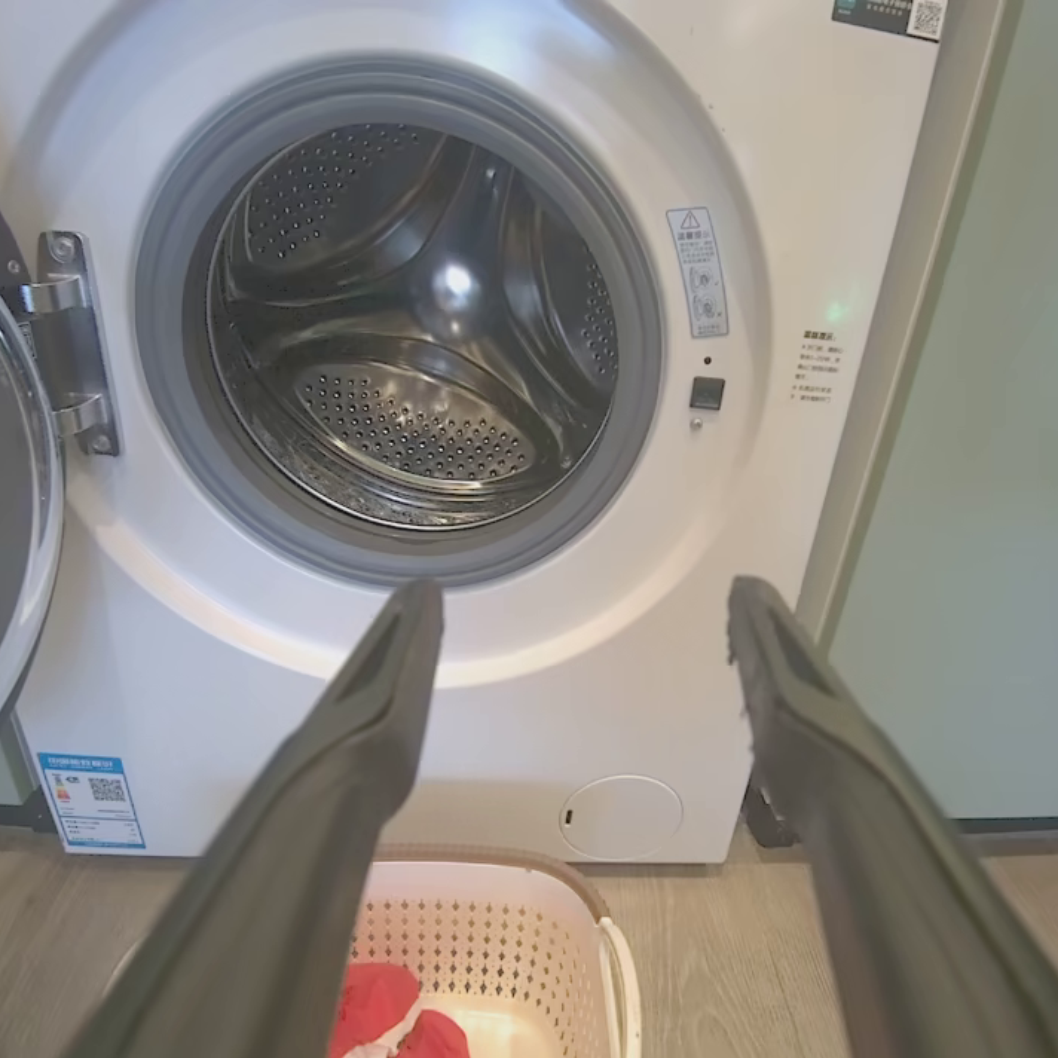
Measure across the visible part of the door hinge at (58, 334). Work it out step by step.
Real size ≈ 12.5 cm
Endpoints: (41, 235), (77, 443)
Apparent size = √((77 − 41)² + (443 − 235)²) = 211 px
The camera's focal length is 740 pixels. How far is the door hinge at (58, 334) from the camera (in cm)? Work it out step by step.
Distance from the camera = focal length × real size ÷ apparent size = 740 × 12.5 ÷ 211 = 43.8 cm
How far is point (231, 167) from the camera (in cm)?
41.6
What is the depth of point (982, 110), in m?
0.429
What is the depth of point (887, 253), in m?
0.451
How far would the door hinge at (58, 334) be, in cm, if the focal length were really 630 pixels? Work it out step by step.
Distance from the camera = focal length × real size ÷ apparent size = 630 × 12.5 ÷ 211 = 37.3 cm
